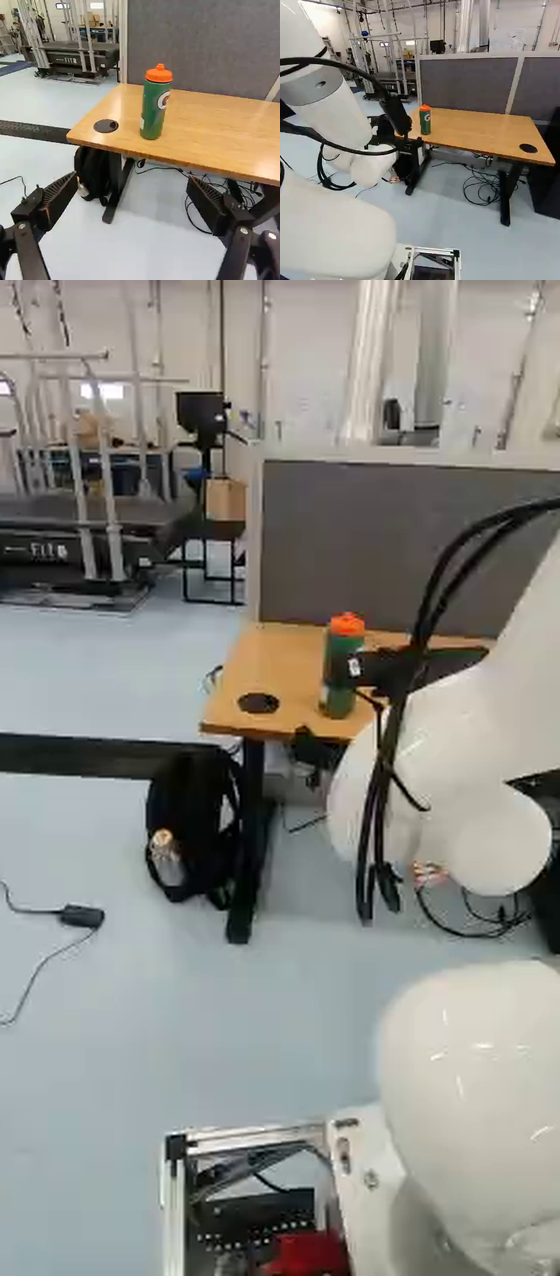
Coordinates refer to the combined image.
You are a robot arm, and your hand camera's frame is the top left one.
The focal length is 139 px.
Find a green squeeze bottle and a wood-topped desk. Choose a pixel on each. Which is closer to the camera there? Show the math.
Green squeeze bottle: at (153, 113), depth: about 39.0 cm
Wood-topped desk: at (225, 129), depth: about 50.6 cm
Compare the depths: 39.0 < 50.6
Closer: green squeeze bottle
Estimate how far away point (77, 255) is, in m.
0.756
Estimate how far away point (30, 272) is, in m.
0.074
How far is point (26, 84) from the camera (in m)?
2.696
